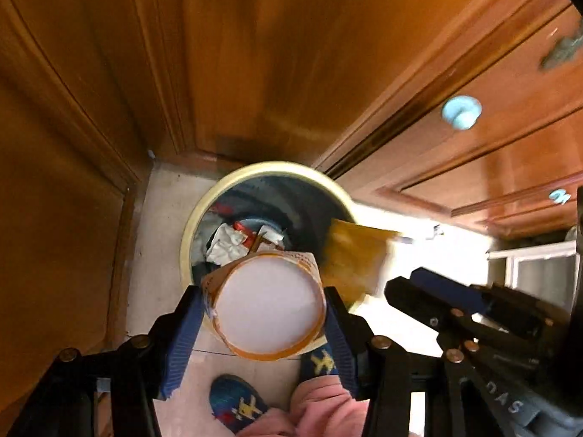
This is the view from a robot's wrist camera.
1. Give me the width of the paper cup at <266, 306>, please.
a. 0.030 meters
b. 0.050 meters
b
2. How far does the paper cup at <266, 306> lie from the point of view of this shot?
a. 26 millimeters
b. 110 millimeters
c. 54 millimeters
b
